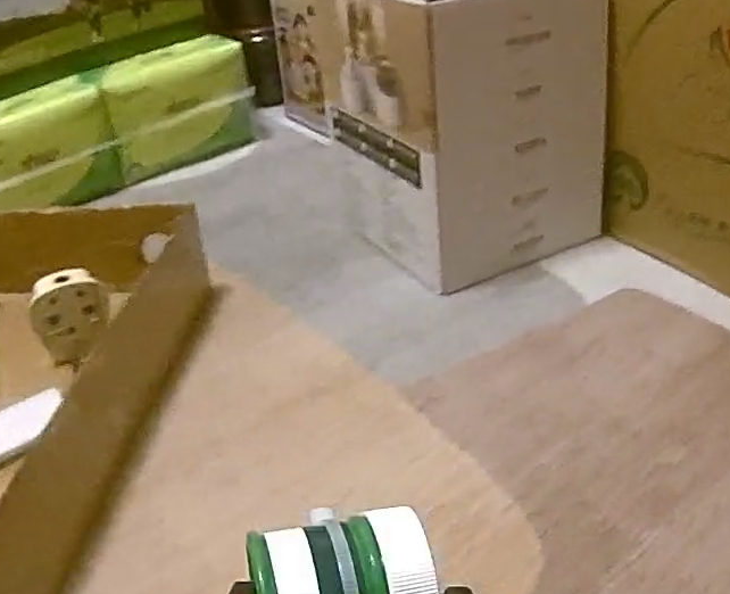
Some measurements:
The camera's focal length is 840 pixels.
Does point (258, 209) appear closer to the camera than point (473, 529) in this picture?
A: Yes B: No
Answer:
B
Compute the depth of point (422, 104) in camera coordinates.
A: 0.46m B: 0.81m
Answer:
A
Say whether point (396, 475) is located less than 0.23m from the camera that shot this.
A: Yes B: No
Answer:
B
What's the range from the camera to point (536, 234)?
A: 0.14m B: 0.27m C: 0.53m D: 1.03m
Answer:
C
Tell me the distance from the viewpoint to point (276, 195).
A: 0.66m B: 1.05m
Answer:
A
Report the depth value at point (270, 294).
A: 2.30m B: 0.53m C: 1.10m D: 0.26m
Answer:
B
What's the spatial distance between point (276, 195) and point (536, 234)?
A: 0.05m B: 0.09m C: 0.22m D: 0.14m
Answer:
C
